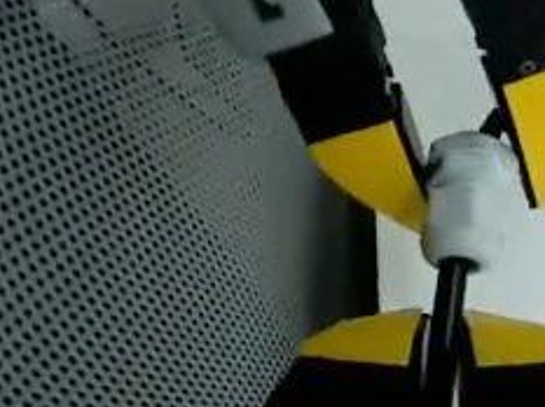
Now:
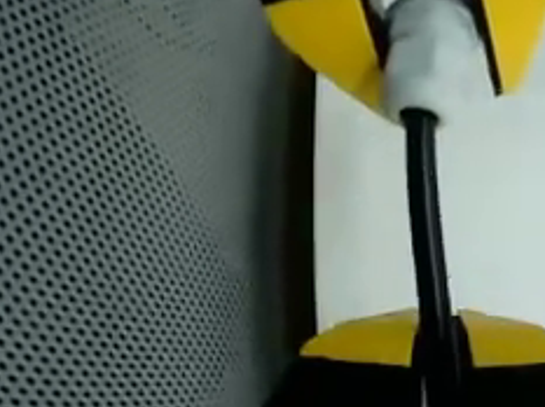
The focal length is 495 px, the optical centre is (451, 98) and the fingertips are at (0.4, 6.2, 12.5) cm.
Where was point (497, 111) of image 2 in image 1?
[536, 217]
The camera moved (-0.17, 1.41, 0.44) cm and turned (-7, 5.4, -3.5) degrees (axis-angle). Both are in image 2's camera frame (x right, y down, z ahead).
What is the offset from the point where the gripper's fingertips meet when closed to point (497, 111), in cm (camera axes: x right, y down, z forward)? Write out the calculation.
Same point in image 1: (536, 217)
Lens distortion: too large to triangulate
Depth by eye ~ 22.6 cm
Right of the camera = (x - centre x) * depth / focal length = (497 - 451) * 22.6 / 495 = 2.1 cm
Down from the camera = (y - centre y) * depth / focal length = (111 - 98) * 22.6 / 495 = 0.6 cm
Offset = (right, down, depth) - fingertips = (2.1, 0.6, 22.6) - (0.4, 6.2, 12.5) = (1.7, -5.6, 10.1) cm
Would closing now pinch that exact spot? no
